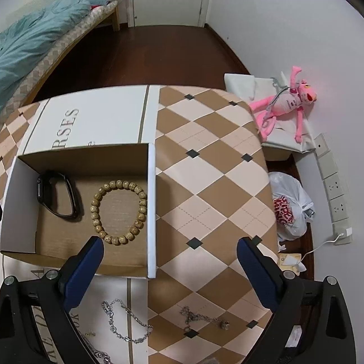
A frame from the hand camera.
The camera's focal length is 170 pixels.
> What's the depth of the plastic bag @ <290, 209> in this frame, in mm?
509mm
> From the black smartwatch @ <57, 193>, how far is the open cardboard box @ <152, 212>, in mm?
161mm
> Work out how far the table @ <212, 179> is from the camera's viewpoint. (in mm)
230mm
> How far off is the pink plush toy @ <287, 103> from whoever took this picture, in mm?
577mm
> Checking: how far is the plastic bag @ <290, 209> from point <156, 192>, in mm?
508mm
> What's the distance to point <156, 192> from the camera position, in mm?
214mm
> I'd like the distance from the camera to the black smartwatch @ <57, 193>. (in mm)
193mm
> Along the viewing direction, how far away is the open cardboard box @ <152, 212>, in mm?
133mm
